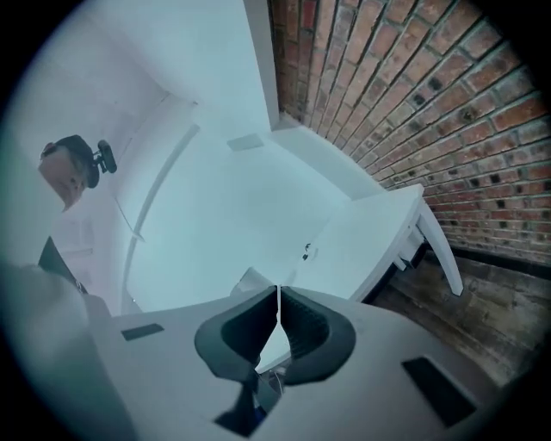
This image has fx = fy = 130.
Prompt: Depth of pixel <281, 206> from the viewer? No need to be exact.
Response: About 83 centimeters.

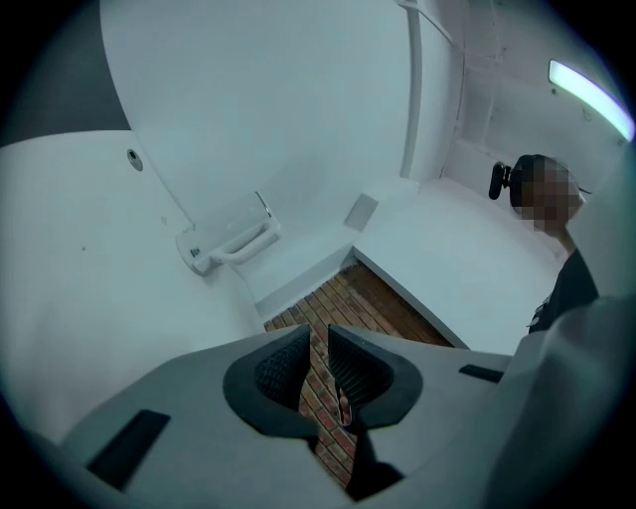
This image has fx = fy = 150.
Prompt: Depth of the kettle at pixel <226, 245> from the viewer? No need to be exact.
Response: About 31 centimeters.

